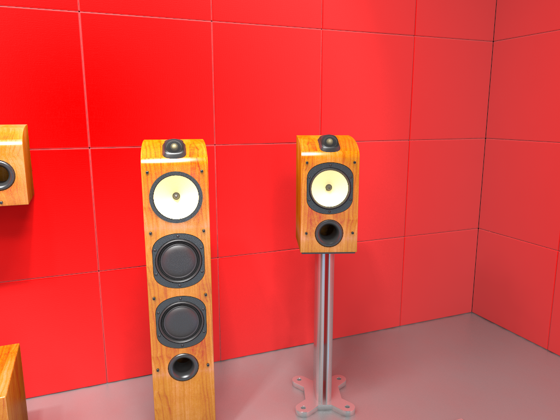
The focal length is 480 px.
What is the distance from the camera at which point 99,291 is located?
199cm

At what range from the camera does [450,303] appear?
2.74m

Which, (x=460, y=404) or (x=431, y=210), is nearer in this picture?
(x=460, y=404)

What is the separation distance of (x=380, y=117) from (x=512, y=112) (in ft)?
2.28

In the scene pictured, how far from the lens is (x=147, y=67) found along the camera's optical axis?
191 cm

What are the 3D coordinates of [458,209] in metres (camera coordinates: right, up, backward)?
(0.97, 0.00, -2.64)

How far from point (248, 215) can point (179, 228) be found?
67cm

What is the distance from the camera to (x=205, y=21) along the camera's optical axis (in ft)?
6.43

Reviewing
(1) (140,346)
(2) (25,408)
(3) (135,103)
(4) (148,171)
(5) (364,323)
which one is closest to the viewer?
(4) (148,171)

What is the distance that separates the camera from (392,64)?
232 cm

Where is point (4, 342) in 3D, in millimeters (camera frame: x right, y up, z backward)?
(-1072, -516, -1888)

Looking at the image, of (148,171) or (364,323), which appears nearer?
(148,171)

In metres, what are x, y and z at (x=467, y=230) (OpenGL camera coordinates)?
(1.04, -0.11, -2.69)

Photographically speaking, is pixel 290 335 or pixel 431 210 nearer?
pixel 290 335

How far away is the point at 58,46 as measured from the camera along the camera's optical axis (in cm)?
178

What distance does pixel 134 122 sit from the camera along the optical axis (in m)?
1.93

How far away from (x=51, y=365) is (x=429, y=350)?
5.59 ft

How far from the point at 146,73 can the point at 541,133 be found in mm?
1820

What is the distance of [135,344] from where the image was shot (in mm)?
2090

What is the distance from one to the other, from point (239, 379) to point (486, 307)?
4.82ft

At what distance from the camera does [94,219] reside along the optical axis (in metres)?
1.94

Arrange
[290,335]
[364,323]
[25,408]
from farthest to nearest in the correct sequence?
[364,323]
[290,335]
[25,408]

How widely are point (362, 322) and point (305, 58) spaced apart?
1356mm
